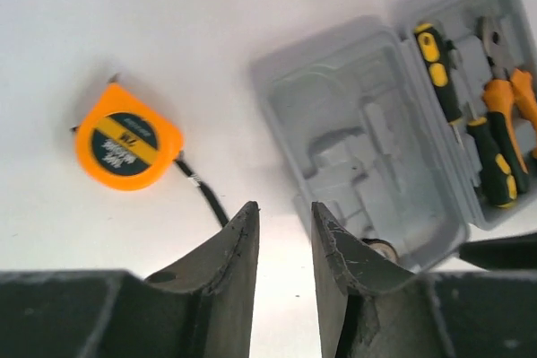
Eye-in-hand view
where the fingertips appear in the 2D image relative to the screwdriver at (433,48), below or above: below
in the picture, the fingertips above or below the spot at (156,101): below
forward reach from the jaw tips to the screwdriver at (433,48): 168 mm
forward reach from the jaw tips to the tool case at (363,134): 116 mm
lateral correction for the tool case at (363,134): right
